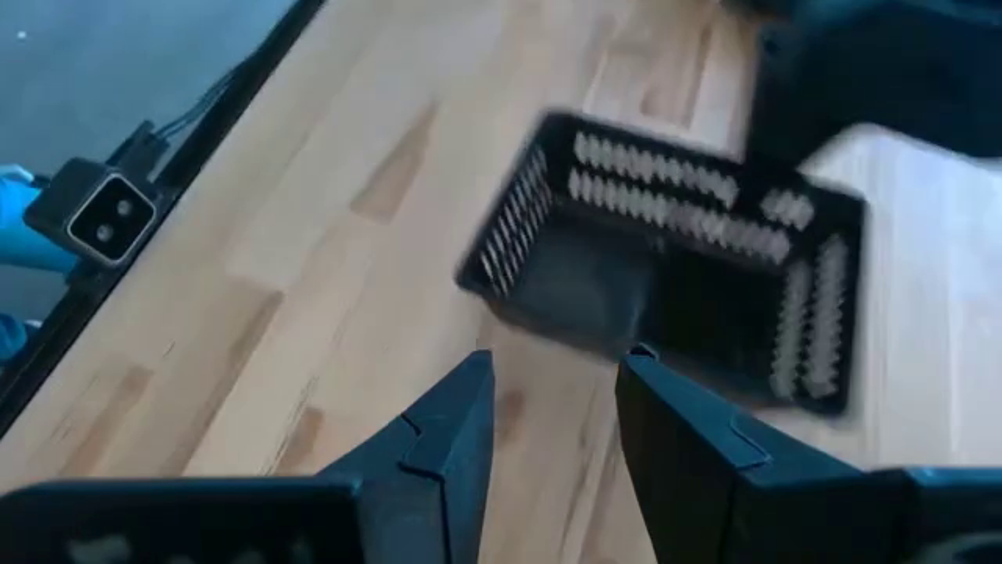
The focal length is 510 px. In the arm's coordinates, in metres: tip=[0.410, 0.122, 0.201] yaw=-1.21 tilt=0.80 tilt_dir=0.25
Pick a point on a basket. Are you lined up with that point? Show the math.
Basket: at (658, 282)
Spot straight below the gripper: (487, 464)
Gap right in the picture ≈ 0.109 m
Gap up in the picture ≈ 0.113 m
Picture right, in the arm's axes = (cos(yaw), sin(yaw)) = (cos(-1.21), sin(-1.21)) = (0.353, -0.936)
Picture up, in the arm's axes = (-sin(yaw), cos(yaw)) = (0.936, 0.353)
Move = gap right × picture right + gap up × picture up = 0.109 × (0.353, -0.936) + 0.113 × (0.936, 0.353) = (0.144, -0.062) m
New position = tip + move = (0.410, 0.122) + (0.144, -0.062) = (0.554, 0.060) m
Length of the move = √(0.144² + (-0.062)²) = 0.157 m
Lined up (within 0.02 m)? 0.157 ≥ 0.02, so no
